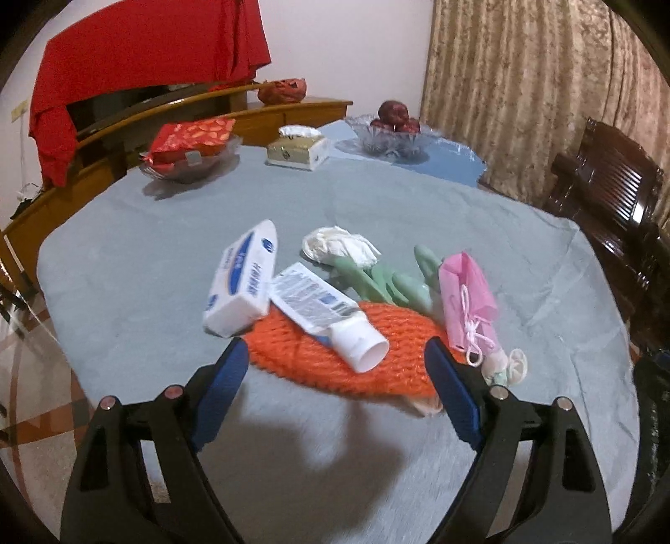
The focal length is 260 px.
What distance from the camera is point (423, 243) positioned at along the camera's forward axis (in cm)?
32.8

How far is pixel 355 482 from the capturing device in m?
0.132

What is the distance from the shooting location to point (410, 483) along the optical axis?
0.129m

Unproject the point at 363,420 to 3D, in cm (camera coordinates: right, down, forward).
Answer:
(2.0, 10.8, 16.8)

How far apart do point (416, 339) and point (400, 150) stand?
21.46 inches

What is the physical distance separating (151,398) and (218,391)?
6.28 inches

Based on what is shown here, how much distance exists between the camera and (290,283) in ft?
0.754

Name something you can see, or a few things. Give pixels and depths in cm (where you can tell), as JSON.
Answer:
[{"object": "green glove", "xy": [385, 280], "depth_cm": 24.3}, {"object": "glass fruit bowl", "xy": [391, 130]}, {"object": "crumpled tissue", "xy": [339, 247], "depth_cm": 25.9}, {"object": "red cloth", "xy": [146, 50]}, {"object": "pink mask", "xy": [469, 301], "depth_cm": 17.4}, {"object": "tissue box", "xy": [298, 148], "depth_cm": 48.7}]

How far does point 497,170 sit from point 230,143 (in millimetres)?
2158

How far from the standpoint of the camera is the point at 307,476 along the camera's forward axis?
0.443 feet

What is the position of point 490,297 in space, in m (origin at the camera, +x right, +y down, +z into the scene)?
(0.122, 0.018, 0.178)

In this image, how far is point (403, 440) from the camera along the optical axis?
0.509 feet

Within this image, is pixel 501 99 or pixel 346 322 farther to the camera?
pixel 501 99

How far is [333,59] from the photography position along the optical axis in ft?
4.437

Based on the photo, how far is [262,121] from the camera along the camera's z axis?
104.1 cm

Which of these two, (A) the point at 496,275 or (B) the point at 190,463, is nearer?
(B) the point at 190,463

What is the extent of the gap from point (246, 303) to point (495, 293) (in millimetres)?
266

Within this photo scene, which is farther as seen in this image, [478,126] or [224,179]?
[478,126]
